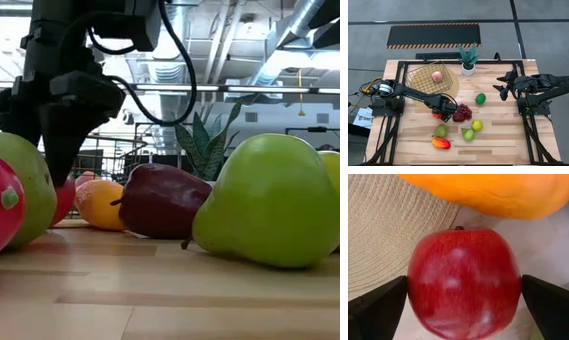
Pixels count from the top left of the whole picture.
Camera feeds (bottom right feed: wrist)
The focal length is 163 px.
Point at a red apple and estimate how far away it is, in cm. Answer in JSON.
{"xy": [463, 283], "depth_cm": 8.5}
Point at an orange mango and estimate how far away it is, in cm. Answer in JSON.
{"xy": [498, 188], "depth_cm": 8.4}
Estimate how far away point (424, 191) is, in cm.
13.6
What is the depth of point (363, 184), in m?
0.140
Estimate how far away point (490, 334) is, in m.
0.094
